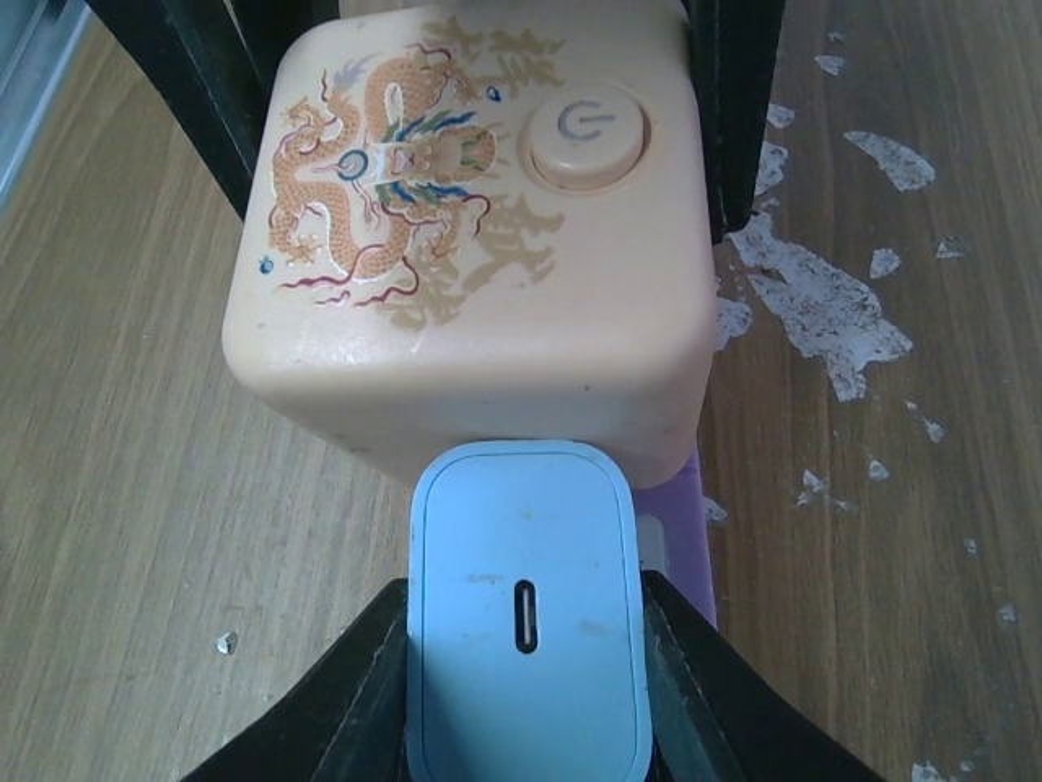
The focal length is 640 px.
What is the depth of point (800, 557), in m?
0.145
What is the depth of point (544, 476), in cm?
8.0
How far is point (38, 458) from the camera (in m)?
0.166
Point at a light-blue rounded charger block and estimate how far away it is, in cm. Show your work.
Location: (525, 637)
Endpoints: (409, 611), (642, 611)
Apparent span = 642 − 409 = 233 px
Physical span ≈ 2.7 cm
Distance = focal length × physical span / apparent span = 640 × 2.7 / 233 = 7.4 cm
